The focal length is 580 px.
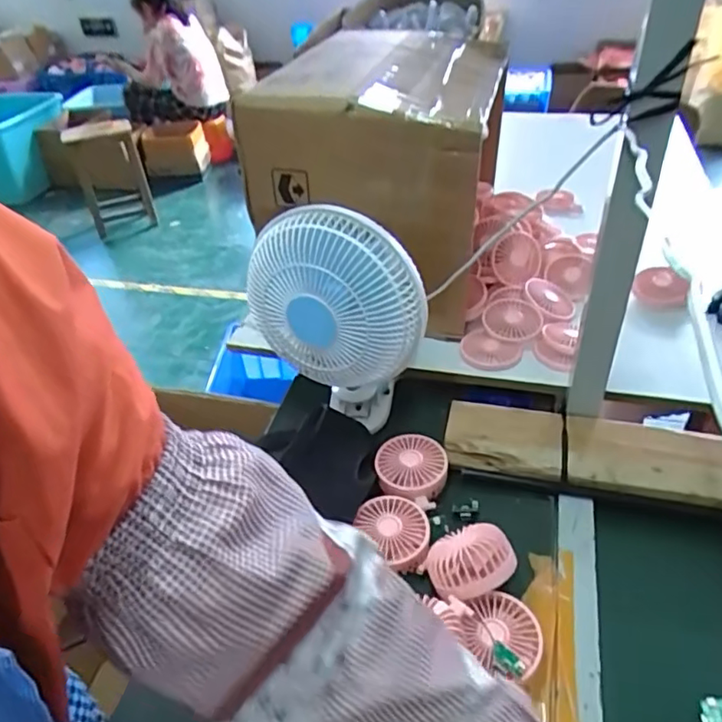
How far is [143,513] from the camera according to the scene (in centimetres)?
24.0

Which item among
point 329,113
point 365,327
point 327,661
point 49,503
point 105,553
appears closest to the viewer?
point 49,503

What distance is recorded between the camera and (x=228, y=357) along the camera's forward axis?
2148 mm

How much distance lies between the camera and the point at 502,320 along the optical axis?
35.27 inches

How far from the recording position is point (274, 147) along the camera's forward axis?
77.4 cm

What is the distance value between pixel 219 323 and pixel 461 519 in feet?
6.971

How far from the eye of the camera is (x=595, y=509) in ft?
2.287

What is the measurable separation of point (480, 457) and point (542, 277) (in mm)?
416

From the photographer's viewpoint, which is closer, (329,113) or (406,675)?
(406,675)

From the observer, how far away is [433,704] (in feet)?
1.040

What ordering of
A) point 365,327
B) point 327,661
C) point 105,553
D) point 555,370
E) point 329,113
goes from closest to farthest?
point 105,553
point 327,661
point 365,327
point 329,113
point 555,370

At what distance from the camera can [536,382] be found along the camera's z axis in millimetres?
836

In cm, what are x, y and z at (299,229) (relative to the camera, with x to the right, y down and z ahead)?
(-6.6, -14.0, 61.7)

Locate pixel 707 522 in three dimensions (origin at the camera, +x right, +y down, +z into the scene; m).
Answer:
(0.399, 0.186, 0.669)

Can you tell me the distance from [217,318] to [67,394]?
2.571 metres

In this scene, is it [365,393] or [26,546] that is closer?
[26,546]

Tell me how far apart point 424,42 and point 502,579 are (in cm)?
90.4

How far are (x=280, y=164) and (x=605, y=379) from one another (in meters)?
0.526

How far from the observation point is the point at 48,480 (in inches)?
7.47

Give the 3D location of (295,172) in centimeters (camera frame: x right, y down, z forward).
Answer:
(-8.9, -25.7, 79.1)

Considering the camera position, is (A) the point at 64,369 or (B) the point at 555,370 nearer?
(A) the point at 64,369

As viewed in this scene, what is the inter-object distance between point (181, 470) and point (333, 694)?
15.6 centimetres

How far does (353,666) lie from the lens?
1.041 ft
